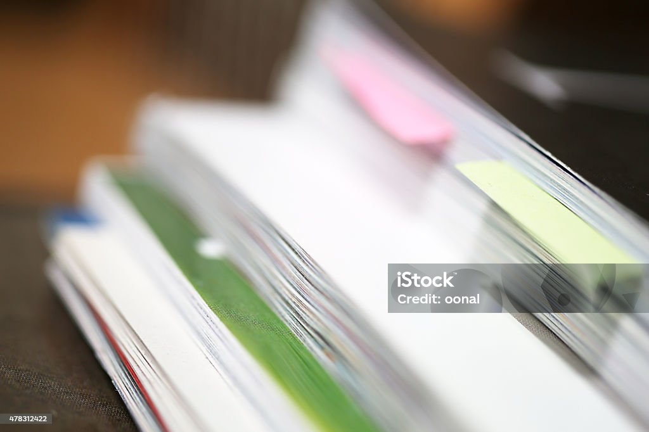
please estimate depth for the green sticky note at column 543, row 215 Depth: 0.21 m.
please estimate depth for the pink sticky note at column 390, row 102 Depth: 0.26 m.
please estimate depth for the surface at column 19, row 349 Depth: 0.23 m.
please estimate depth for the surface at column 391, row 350 Depth: 0.19 m.
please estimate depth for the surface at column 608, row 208 Depth: 0.21 m.
